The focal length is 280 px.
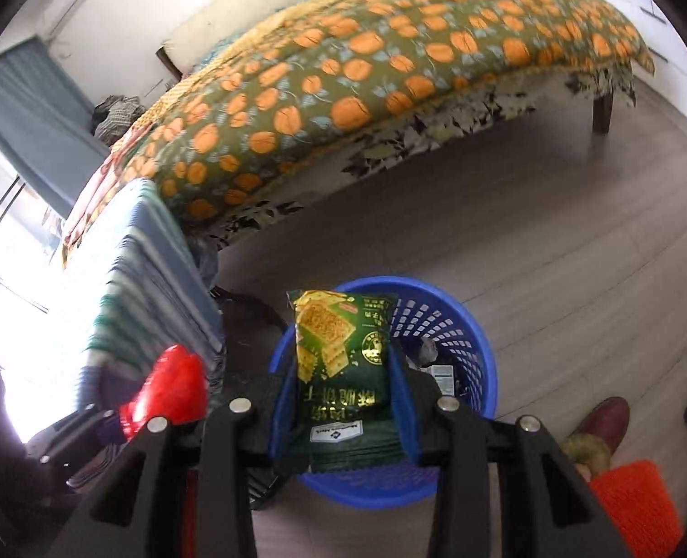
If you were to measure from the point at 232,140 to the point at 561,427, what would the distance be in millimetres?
737

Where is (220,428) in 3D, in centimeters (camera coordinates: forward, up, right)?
(6.6, -4.3, -3.5)

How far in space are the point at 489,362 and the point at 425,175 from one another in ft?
1.993

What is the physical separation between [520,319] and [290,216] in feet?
2.275

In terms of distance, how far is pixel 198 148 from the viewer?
0.387 m

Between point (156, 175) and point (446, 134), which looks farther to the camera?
point (446, 134)

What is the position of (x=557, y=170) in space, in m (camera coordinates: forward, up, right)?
(0.538, 0.292, 0.569)

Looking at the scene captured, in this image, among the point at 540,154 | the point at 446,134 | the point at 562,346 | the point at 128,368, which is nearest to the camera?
the point at 128,368

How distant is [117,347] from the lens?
0.182 metres

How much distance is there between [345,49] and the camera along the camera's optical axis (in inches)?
12.49

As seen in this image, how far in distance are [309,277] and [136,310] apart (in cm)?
50.6

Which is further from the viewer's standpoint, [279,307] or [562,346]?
[279,307]

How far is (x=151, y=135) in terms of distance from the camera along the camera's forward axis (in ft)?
1.398

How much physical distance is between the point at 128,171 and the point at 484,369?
2.318 feet

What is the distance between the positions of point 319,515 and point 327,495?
34.1 centimetres

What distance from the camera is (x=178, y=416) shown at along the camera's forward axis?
0.114 m

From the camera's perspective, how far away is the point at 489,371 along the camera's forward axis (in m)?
0.222

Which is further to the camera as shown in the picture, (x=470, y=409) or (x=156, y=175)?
(x=156, y=175)

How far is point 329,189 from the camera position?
572mm

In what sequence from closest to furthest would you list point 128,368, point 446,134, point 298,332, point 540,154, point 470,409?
point 470,409, point 298,332, point 128,368, point 446,134, point 540,154

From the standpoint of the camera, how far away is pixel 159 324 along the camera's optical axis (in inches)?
9.68

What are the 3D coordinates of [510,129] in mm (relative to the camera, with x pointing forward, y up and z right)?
(659, 463, 514)

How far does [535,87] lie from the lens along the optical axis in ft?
1.258
